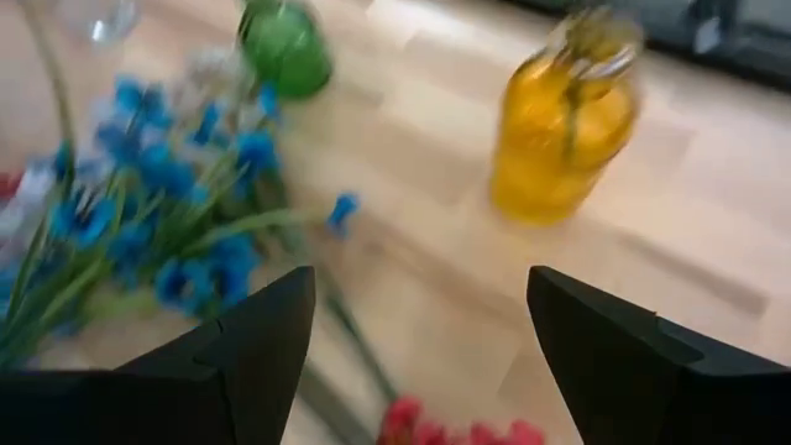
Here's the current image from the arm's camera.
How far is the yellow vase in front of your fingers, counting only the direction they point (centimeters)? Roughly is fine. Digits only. 9
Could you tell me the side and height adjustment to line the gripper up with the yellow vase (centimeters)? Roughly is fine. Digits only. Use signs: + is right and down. (6, -3)
